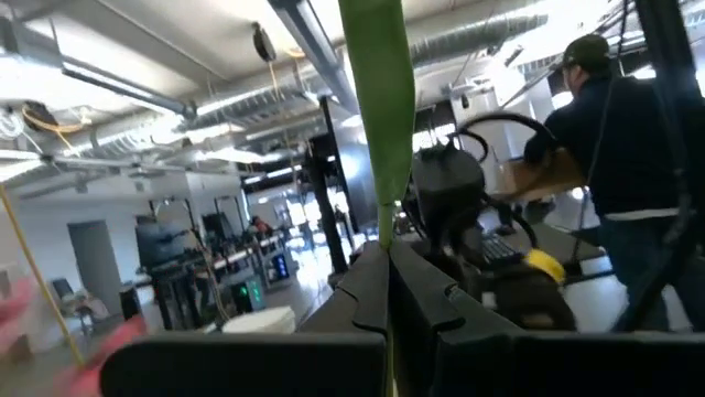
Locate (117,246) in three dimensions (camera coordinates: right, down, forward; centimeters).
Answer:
(-311.6, 57.5, 463.8)

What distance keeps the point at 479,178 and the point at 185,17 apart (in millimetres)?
3417

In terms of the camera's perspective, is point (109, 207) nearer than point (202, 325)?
No

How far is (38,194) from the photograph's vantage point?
14.482ft

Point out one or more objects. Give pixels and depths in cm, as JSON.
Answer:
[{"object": "person", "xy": [633, 143], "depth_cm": 117.6}]

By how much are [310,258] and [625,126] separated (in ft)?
14.167

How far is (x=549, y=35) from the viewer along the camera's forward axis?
390.4cm

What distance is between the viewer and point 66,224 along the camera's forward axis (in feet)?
14.704

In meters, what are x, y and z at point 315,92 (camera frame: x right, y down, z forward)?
(-0.436, -1.219, 3.941)

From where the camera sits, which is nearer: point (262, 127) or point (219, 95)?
point (219, 95)

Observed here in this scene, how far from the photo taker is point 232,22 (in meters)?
3.120

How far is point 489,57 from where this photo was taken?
4.385 meters

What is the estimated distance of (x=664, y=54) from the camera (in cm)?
47.9

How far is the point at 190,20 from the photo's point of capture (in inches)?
117.92

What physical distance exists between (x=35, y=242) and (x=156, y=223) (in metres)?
1.669

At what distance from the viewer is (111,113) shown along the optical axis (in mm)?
4098

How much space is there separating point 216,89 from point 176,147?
1.286 metres

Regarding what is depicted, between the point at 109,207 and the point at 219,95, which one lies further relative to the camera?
the point at 109,207
